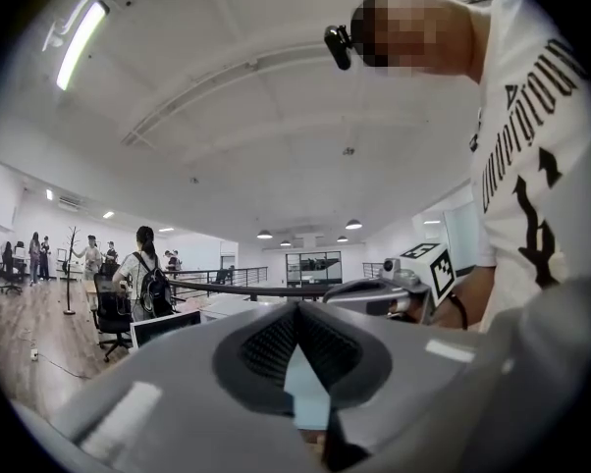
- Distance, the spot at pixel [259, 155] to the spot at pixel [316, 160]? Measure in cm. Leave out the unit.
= 128
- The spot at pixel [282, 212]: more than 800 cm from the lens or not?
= no
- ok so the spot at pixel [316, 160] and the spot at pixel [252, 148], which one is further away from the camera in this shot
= spot at pixel [316, 160]
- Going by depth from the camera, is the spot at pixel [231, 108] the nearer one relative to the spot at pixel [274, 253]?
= yes
